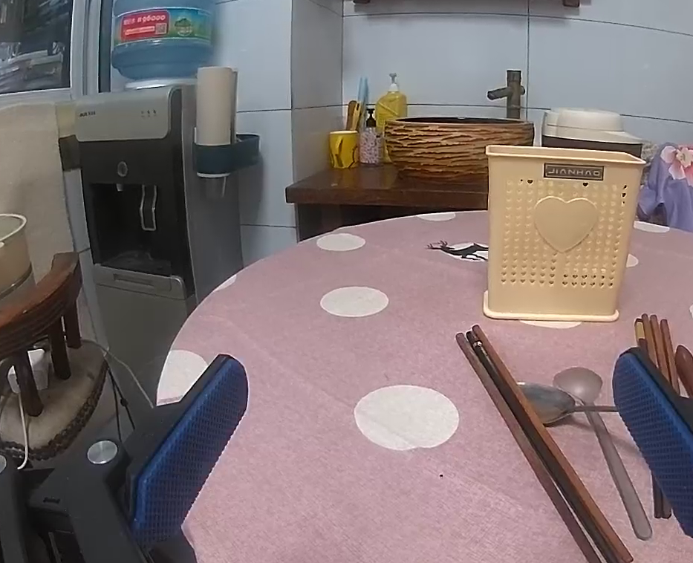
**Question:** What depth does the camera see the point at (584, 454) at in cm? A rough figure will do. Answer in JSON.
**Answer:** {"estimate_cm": 24}

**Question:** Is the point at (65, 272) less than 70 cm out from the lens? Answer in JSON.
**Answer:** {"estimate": true}

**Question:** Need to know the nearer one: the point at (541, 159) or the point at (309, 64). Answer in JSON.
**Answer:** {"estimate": "point at (541, 159)"}

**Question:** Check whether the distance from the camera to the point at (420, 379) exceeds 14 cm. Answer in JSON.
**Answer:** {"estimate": true}

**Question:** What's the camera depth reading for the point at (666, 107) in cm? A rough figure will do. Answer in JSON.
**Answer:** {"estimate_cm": 110}

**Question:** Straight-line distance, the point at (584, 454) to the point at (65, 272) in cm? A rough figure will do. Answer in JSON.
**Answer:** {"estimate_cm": 59}

